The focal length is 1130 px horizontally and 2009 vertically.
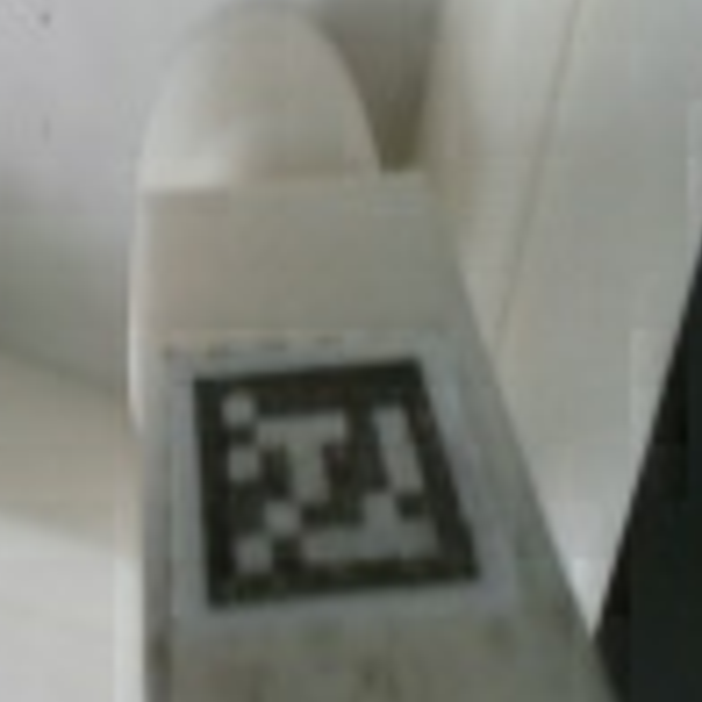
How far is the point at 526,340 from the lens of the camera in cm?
13.7

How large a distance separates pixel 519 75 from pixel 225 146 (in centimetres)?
3.3

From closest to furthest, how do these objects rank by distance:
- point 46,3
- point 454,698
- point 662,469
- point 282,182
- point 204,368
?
point 454,698
point 204,368
point 282,182
point 46,3
point 662,469

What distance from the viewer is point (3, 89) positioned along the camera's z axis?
145 millimetres

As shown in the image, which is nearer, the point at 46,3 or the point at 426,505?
the point at 426,505

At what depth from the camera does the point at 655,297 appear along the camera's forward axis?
0.453ft

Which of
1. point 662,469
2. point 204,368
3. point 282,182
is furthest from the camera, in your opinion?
point 662,469

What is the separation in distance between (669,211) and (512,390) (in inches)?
0.83

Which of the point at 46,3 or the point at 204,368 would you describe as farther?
the point at 46,3

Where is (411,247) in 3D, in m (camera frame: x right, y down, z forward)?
(0.006, -0.006, 0.112)

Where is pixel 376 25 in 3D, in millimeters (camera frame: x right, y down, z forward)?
(3, -24, 151)

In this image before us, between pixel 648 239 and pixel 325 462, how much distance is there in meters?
0.06

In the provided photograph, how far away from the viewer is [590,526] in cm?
14.5

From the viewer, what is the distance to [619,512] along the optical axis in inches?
5.70

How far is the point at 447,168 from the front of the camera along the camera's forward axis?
5.59 inches

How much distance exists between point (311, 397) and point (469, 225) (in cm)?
4.2

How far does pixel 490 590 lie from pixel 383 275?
0.101 ft

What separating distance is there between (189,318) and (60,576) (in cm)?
4.1

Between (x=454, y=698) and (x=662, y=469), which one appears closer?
(x=454, y=698)

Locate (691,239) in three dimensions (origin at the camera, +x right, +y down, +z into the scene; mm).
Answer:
(39, -7, 137)

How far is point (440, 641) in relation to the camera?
79 mm

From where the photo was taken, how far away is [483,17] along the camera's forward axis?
13.7cm

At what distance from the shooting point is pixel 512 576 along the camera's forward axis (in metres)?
0.08
